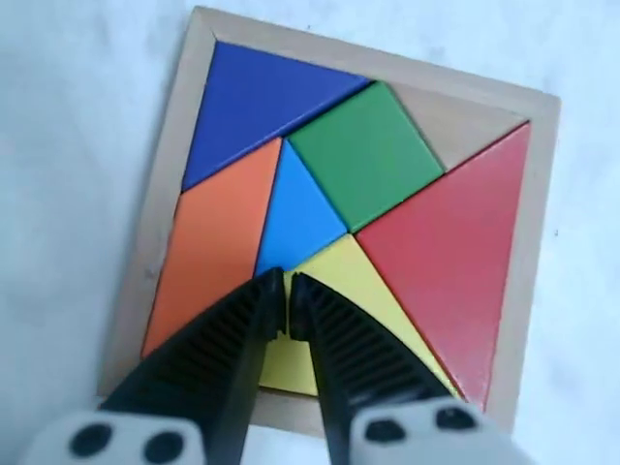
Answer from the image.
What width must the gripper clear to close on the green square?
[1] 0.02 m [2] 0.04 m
2
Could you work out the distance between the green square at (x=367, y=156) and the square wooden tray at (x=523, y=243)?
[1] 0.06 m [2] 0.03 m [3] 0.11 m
1
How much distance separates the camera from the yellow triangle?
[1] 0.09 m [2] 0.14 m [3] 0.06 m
2
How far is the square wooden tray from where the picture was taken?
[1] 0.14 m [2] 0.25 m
1
